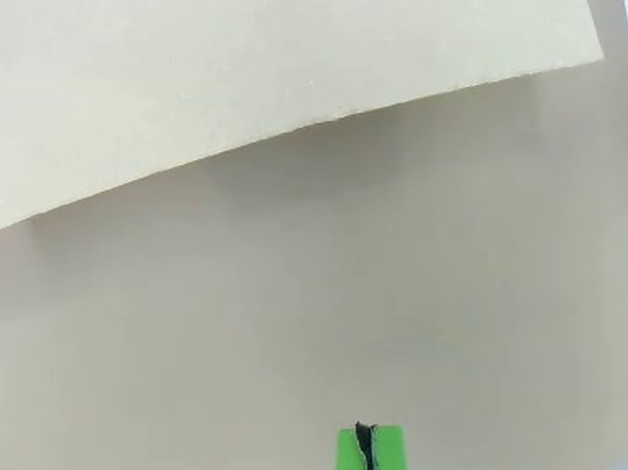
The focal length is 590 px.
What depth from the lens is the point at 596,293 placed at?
40.3 centimetres

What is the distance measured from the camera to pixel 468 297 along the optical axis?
40.6 cm

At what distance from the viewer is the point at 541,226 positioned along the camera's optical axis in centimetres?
38.9

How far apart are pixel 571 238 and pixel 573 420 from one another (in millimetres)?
158

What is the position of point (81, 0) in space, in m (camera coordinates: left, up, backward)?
(0.107, 0.110, -0.246)

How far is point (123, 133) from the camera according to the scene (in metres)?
0.25

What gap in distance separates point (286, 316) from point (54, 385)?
199mm

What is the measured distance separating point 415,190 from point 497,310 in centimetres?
10.7

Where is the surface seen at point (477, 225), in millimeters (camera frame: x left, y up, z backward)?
(-110, 8, -390)

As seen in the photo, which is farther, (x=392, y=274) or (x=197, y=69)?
(x=392, y=274)

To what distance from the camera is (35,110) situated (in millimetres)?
255

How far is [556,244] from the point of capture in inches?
15.48

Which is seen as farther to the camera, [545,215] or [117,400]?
[117,400]

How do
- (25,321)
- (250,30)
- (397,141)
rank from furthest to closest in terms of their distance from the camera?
(25,321) → (397,141) → (250,30)

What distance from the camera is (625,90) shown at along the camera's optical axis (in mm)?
360

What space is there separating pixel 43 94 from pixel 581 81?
32.2 cm

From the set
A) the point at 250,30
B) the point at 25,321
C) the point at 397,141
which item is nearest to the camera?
the point at 250,30

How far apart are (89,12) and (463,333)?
31.9cm

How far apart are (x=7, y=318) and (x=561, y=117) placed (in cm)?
42.8

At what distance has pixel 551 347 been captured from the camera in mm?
417

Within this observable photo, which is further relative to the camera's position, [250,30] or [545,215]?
[545,215]

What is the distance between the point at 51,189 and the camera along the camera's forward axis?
0.843 feet

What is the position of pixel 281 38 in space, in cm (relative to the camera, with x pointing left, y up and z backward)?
(1.4, 8.4, -24.4)
